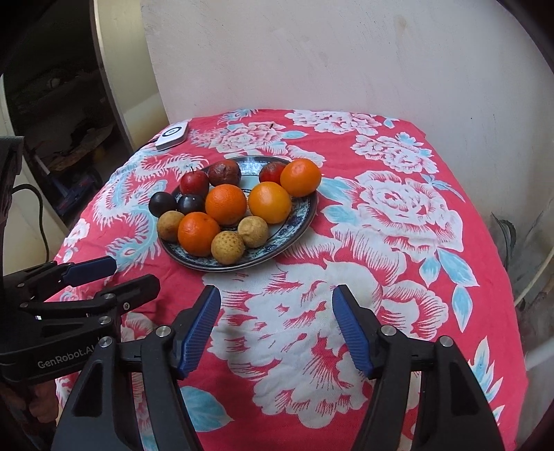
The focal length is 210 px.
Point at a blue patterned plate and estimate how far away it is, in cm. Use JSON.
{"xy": [283, 233], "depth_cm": 16.6}
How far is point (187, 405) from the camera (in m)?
0.090
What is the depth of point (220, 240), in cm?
13.7
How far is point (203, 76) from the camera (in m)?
0.338
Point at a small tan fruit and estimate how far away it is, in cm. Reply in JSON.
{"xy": [252, 230], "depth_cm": 14.8}
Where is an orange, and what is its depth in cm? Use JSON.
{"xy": [270, 202], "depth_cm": 15.9}
